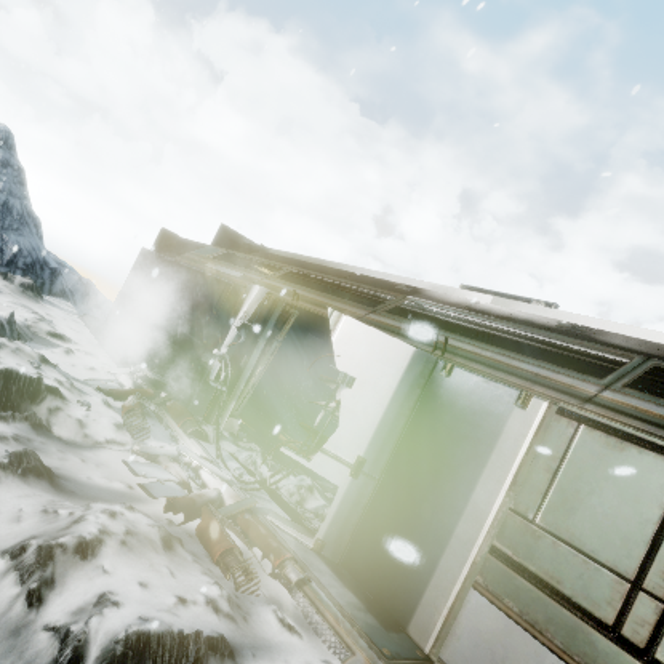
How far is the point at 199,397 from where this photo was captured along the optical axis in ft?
30.7

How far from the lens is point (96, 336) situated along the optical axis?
44.3 ft

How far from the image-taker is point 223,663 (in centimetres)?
364

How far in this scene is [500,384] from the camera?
5.62 meters

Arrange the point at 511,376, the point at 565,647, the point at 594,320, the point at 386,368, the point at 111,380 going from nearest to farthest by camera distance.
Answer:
the point at 565,647
the point at 511,376
the point at 386,368
the point at 594,320
the point at 111,380

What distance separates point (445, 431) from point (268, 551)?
2354 millimetres

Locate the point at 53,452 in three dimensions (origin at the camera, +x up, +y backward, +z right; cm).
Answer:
(-146, -589, -338)

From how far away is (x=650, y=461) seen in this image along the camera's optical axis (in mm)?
4306

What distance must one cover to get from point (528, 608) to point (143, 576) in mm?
3165

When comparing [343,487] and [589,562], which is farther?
[343,487]

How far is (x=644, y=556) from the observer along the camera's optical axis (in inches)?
161

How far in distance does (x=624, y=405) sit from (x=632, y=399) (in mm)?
138

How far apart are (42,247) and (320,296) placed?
14.0 meters

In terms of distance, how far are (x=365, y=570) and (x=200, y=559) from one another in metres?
2.02

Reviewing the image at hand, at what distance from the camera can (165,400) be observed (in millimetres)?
9405

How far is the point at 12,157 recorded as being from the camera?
1767 centimetres

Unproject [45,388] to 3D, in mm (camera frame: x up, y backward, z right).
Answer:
(-812, -6967, -4125)

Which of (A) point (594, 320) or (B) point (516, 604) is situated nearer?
(B) point (516, 604)

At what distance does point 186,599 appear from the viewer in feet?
12.6

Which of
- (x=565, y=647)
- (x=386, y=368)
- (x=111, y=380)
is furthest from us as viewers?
(x=111, y=380)

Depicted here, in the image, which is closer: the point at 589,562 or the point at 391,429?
the point at 589,562

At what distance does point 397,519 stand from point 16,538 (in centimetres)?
381

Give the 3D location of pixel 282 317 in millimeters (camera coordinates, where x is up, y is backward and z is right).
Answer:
(255, -9332, -953)
